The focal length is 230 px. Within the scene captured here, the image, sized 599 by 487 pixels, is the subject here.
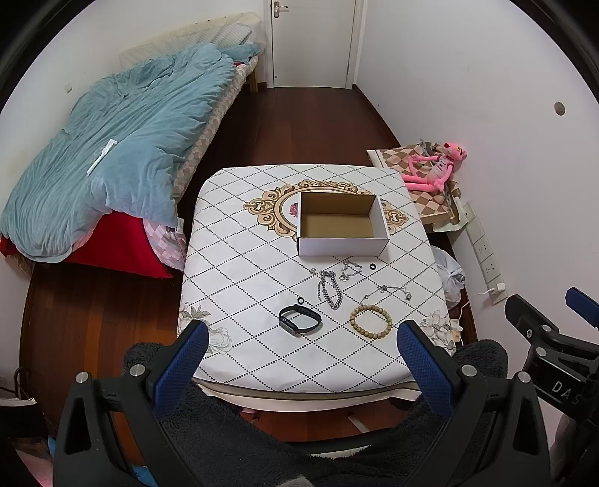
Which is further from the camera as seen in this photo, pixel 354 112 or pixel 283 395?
pixel 354 112

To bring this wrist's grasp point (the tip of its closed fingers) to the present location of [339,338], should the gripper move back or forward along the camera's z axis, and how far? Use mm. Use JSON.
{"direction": "forward", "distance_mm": 271}

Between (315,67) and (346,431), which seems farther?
(315,67)

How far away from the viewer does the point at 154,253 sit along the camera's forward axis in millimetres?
603

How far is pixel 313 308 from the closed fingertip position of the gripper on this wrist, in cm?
30.7

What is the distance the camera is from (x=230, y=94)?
100.8 centimetres

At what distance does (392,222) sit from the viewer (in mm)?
538

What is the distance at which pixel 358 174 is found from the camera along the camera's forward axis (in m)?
0.622

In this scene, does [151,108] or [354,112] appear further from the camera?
[354,112]

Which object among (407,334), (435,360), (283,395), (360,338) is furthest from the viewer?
(360,338)

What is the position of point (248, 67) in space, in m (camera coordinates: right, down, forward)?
(-0.400, -1.430, 1.291)

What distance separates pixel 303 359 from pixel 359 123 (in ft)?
6.038

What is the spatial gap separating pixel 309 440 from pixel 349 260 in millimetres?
664

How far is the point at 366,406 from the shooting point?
2.253 feet

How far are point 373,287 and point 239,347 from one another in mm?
289

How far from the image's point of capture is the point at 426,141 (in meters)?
0.966

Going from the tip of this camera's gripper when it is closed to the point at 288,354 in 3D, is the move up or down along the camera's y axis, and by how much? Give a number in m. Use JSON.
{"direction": "down", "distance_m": 0.143}

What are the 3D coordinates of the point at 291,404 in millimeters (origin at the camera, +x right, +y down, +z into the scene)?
(-16, 264, 347)

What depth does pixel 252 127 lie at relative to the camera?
1539 mm

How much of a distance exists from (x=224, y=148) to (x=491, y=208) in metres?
1.565

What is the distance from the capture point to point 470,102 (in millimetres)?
606

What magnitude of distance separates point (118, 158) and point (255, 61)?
1708 mm

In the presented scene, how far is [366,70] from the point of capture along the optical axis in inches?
63.03

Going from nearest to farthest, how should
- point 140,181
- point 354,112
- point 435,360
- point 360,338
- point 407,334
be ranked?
point 435,360, point 407,334, point 360,338, point 140,181, point 354,112

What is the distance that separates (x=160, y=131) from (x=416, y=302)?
0.820 metres

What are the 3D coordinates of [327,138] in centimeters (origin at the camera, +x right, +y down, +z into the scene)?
(18.9, -82.6, 148.0)

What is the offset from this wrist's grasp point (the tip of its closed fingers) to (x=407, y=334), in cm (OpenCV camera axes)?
(5.1, 0.3, -3.4)
